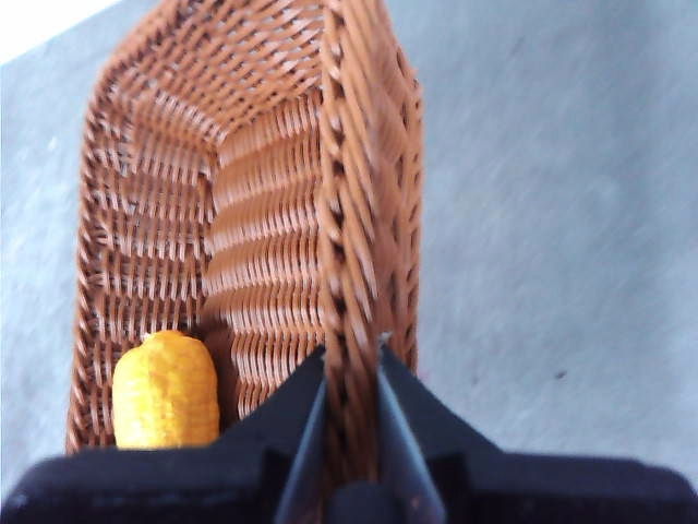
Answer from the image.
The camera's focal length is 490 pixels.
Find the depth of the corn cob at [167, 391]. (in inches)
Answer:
8
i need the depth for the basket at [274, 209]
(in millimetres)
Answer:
234
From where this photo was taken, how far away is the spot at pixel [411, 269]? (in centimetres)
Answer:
15
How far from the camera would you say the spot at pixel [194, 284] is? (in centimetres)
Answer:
26
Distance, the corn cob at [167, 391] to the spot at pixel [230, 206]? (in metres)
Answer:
0.10
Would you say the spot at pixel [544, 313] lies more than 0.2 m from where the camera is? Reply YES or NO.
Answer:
YES
